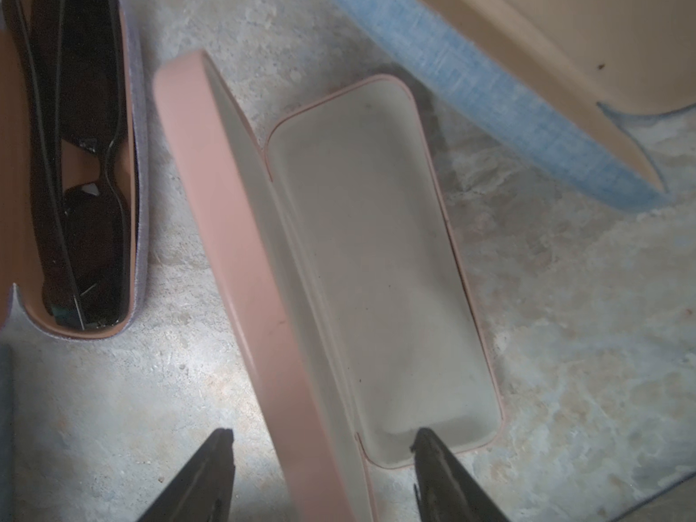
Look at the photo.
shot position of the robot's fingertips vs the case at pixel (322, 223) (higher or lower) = lower
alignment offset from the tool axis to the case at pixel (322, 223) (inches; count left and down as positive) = 0.0, -1.4
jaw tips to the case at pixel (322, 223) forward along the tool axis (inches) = 3.5
